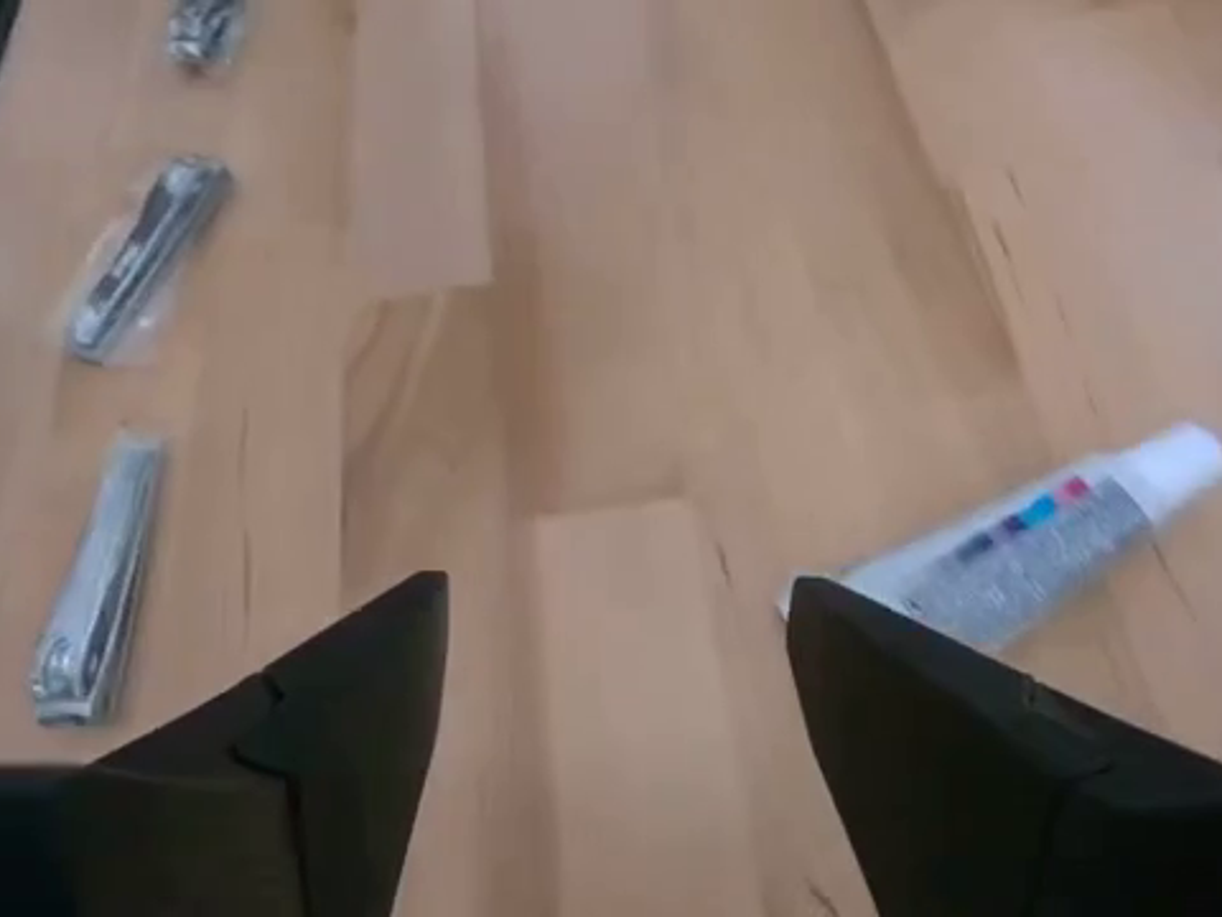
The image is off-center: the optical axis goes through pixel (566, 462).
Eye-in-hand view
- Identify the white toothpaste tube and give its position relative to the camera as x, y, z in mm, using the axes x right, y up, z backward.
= (92, -25, -180)
